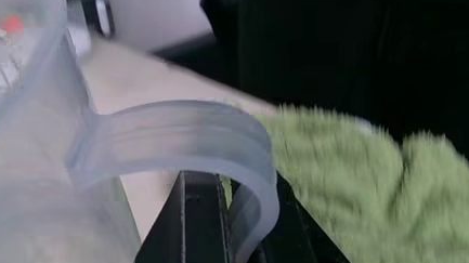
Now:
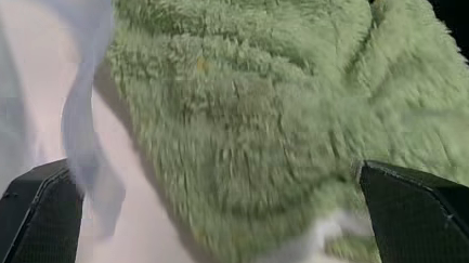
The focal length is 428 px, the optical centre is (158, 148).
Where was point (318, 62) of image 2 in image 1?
[365, 203]
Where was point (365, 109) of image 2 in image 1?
[407, 243]
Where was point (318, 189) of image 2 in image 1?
out of view
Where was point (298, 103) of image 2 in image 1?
[353, 242]
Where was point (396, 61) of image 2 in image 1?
[429, 197]
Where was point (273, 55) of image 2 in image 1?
[328, 201]
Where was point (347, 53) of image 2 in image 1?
[386, 194]
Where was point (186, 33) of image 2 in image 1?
hidden
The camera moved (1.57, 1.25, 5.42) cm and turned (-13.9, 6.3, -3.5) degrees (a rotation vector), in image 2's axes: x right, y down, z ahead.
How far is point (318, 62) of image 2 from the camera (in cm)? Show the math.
Same point in image 1: (365, 203)
Lens distortion: small
Without the rotation = (365, 203) rotated by (13.9, -6.3, 3.5) degrees = (308, 109)
Parallax in y = 109 - 62 = 47 px
Pixels from centre = 109 - 148 = -39 px
Depth = (focal length * move down - pixels from centre * move ahead) / parallax = (428 * 1.25 - (-39) * 5.42) / 47 = (535 - (-211.38)) / 47 = 746.38 / 47 = 15.9 cm
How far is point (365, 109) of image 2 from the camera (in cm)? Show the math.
Same point in image 1: (407, 243)
Lens distortion: small
Without the rotation = (407, 243) rotated by (13.9, -6.3, 3.5) degrees = (339, 148)
Parallax in y = 148 - 109 = 39 px
Pixels from centre = 148 - 148 = 0 px
Depth = (focal length * move down - pixels from centre * move ahead) / parallax = (428 * 1.25 - 0 * 5.42) / 39 = (535 - 0) / 39 = 535 / 39 = 13.7 cm
